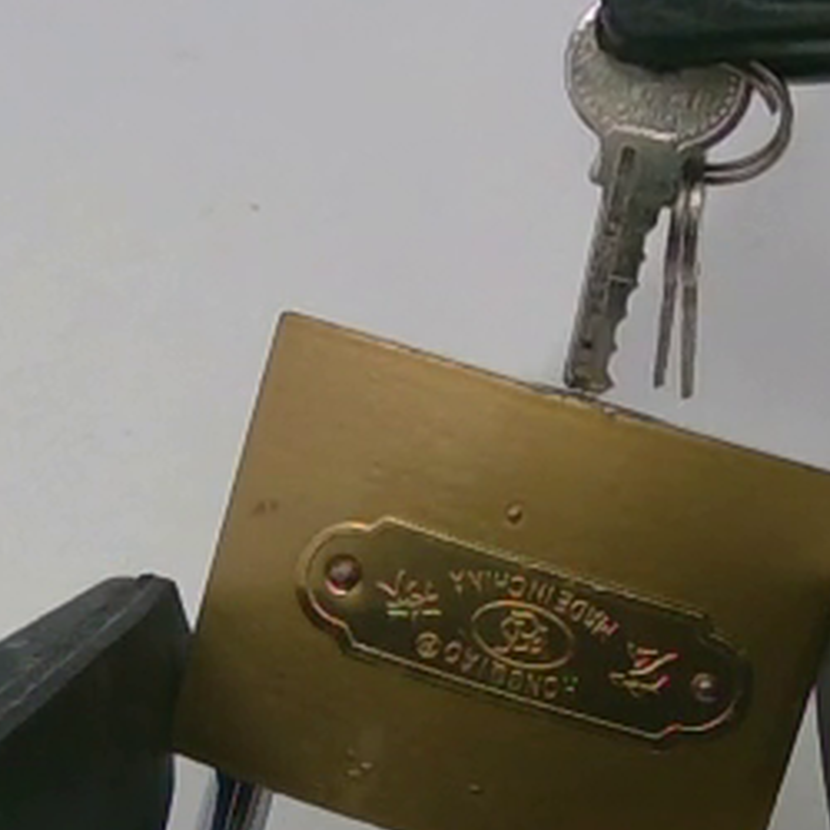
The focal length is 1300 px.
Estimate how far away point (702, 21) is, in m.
0.122
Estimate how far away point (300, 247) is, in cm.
32.1
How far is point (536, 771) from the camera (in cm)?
13.5
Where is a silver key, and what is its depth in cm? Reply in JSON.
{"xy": [652, 117], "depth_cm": 13.2}
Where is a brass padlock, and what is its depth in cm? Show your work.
Position in the image: (512, 629)
Edge pixels: (224, 538), (804, 707)
Size in the image = sqrt((804 - 224)**2 + (707 - 538)**2) = 604 px
True size ~ 6.3 cm
Depth = focal length * true size / size in the image = 1300 * 6.3 / 604 = 13.6 cm
